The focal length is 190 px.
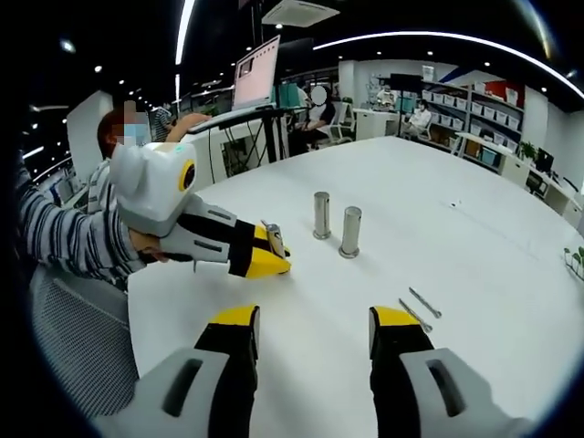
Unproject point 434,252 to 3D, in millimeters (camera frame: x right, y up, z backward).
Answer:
(186, -41, -228)

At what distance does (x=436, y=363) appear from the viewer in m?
0.043

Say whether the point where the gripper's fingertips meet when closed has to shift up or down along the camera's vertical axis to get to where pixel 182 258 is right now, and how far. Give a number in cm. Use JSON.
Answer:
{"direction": "up", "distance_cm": 3.1}

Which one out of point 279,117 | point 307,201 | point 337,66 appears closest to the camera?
point 307,201

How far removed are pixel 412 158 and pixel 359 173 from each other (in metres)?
0.301

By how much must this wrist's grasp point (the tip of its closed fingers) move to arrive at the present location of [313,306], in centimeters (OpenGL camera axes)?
(0.5, -2.3, -6.0)

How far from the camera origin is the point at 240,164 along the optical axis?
2335mm

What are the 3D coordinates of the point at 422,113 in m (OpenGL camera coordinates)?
(2.257, 2.105, -2.754)

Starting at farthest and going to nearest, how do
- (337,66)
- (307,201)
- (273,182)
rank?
1. (337,66)
2. (273,182)
3. (307,201)

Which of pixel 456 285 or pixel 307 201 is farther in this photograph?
pixel 307 201

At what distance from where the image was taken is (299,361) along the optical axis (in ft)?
0.451

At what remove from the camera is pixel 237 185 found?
0.444 meters

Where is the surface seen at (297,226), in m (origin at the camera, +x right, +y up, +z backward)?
(-0.010, -0.005, -0.297)

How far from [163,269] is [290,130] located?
7.341 ft

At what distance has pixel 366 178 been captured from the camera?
43.6cm

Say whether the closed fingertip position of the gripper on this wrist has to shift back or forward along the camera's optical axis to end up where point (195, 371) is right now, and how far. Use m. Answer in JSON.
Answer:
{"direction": "back", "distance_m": 0.077}

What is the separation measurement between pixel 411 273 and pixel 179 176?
26.2 cm

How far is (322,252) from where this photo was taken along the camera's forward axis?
0.250 m

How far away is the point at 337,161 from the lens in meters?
0.549

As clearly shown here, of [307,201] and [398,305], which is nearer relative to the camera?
[398,305]

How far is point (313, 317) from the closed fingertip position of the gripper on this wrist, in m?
0.058

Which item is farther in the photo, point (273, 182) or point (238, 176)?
point (238, 176)

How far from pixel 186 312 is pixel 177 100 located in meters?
5.121

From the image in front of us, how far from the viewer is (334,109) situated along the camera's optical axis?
2163mm

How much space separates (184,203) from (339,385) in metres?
0.216

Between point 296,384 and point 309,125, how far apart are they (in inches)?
94.22

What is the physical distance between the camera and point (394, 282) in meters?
0.199
